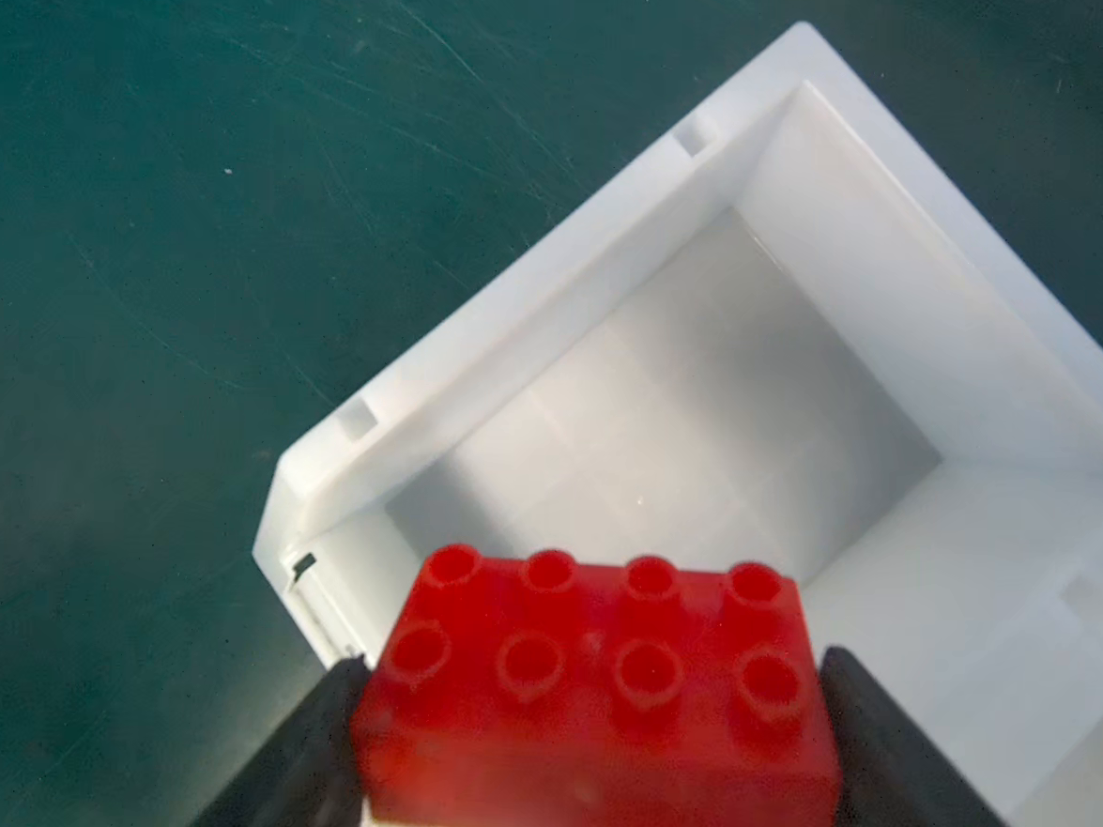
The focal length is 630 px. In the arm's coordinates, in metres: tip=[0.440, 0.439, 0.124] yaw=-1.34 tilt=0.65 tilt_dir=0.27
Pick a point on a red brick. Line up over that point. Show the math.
Red brick: pixel (591, 743)
Going straight down, the gripper lands at: (574, 714)
Gap right in the picture ≈ 0.002 m
Gap up in the picture ≈ 0.001 m
Picture right, in the arm's axes = (cos(yaw), sin(yaw)) = (cos(-1.34), sin(-1.34)) = (0.229, -0.973)
Picture up, in the arm's axes = (-sin(yaw), cos(yaw)) = (0.973, 0.229)
Move = gap right · picture right + gap up · picture up = 0.002 · (0.229, -0.973) + 0.001 · (0.973, 0.229) = (0.001, -0.002) m
Goal = tip + move = (0.440, 0.439) + (0.001, -0.002) = (0.441, 0.437) m
Length of the move = √(0.001² + (-0.002)²) = 0.002 m
Lined up before moving (within 0.02 m)? 0.002 < 0.02, so yes
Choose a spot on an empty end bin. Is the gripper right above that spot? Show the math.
Empty end bin: pixel (553, 279)
Going straight down, the gripper lands at: (574, 714)
Gap right in the picture ≈ -0.006 m
Gap up in the picture ≈ 0.071 m
Picture right, in the arm's axes = (cos(yaw), sin(yaw)) = (cos(-1.34), sin(-1.34)) = (0.229, -0.973)
Picture up, in the arm's axes = (-sin(yaw), cos(yaw)) = (0.973, 0.229)
Move = gap right · picture right + gap up · picture up = -0.006 · (0.229, -0.973) + 0.071 · (0.973, 0.229) = (0.068, 0.022) m
Goal = tip + move = (0.440, 0.439) + (0.068, 0.022) = (0.508, 0.461) m
Length of the move = √(0.068² + 0.022²) = 0.071 m
Lined up (within 0.02 m)? 0.071 ≥ 0.02, so no
